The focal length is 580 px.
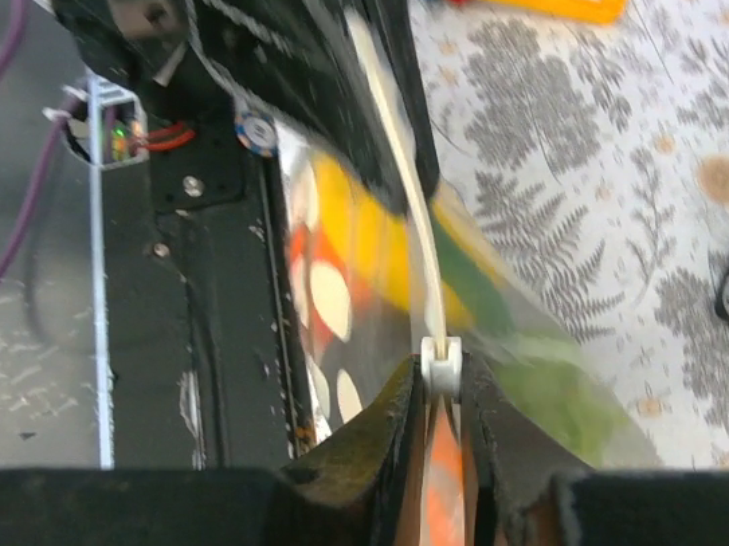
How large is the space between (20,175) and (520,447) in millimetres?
523

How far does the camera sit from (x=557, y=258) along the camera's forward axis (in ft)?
1.363

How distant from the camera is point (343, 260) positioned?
19.8 centimetres

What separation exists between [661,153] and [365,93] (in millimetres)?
378

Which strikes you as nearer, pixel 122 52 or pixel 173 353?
pixel 122 52

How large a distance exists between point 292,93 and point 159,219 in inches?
13.14

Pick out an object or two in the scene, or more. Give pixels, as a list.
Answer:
- zipper strip (426,243)

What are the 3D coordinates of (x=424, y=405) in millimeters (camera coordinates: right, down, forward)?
(11, 24, 103)

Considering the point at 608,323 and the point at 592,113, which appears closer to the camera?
the point at 608,323

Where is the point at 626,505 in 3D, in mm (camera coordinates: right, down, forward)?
(15, 13, 30)

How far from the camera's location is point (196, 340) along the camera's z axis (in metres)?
0.434

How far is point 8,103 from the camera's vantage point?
52.9 cm

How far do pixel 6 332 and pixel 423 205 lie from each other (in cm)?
42.0

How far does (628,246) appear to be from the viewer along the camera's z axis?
41.0cm

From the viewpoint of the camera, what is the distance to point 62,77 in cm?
53.2

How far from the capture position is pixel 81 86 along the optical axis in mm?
525

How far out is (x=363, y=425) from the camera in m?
0.094

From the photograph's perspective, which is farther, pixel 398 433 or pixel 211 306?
pixel 211 306
